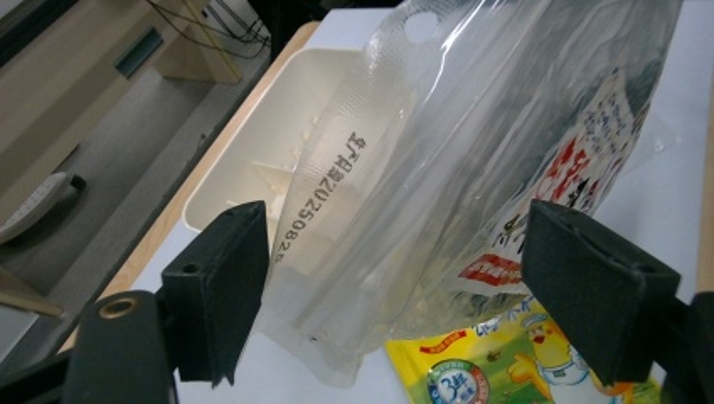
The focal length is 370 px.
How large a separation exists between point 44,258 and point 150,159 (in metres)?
0.558

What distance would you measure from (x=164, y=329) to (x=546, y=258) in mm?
81

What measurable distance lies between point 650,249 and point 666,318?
0.279 m

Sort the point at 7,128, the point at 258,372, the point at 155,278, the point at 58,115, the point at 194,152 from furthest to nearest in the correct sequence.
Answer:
the point at 194,152
the point at 58,115
the point at 7,128
the point at 155,278
the point at 258,372

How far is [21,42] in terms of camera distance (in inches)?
30.88

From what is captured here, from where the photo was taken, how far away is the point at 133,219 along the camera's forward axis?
1.416m

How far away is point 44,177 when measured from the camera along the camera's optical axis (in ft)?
3.800

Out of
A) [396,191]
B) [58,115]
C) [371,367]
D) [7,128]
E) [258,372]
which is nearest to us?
[396,191]

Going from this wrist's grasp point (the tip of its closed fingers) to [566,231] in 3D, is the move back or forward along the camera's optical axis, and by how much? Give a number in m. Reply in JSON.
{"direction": "back", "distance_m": 0.036}

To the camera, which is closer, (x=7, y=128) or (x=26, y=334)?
(x=7, y=128)

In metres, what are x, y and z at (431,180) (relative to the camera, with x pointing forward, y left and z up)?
(0.098, -0.020, 0.006)

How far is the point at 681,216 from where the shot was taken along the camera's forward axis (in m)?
0.285

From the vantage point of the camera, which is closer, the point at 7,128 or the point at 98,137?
the point at 7,128

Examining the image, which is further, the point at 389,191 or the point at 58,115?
the point at 58,115

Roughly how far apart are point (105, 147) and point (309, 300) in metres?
2.042

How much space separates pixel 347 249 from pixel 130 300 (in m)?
0.056

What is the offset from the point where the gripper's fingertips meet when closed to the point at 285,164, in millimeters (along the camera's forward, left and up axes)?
(304, 92, 51)

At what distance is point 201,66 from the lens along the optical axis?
169.3 cm

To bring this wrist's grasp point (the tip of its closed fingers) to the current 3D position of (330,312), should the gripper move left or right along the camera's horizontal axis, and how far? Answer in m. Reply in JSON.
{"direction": "left", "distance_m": 0.018}

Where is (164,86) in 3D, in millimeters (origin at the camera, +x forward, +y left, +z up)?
(1872, 997, 596)

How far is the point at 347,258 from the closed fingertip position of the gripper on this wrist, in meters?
0.017

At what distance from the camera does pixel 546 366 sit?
0.799 ft

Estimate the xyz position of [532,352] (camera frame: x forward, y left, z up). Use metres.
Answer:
(0.253, -0.122, -0.105)

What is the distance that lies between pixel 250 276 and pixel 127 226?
1587 millimetres

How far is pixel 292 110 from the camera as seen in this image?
0.413m

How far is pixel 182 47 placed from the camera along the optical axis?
1.631m

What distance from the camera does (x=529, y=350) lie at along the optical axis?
0.837 feet
